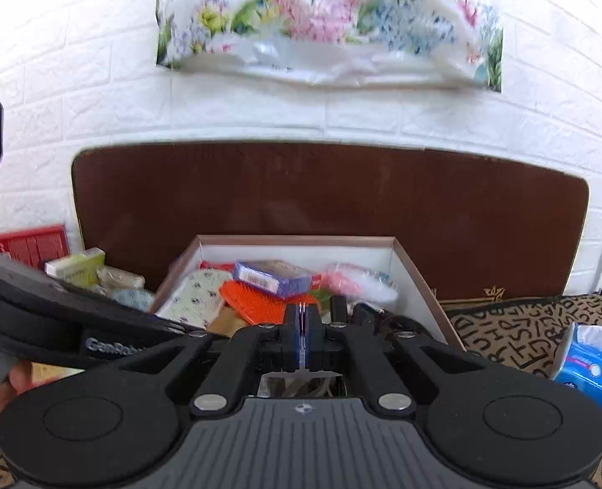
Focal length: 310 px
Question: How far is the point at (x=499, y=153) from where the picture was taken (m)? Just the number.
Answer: 0.398

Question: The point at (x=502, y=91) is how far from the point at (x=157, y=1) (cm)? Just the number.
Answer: 49.5

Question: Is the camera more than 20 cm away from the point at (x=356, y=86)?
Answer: Yes

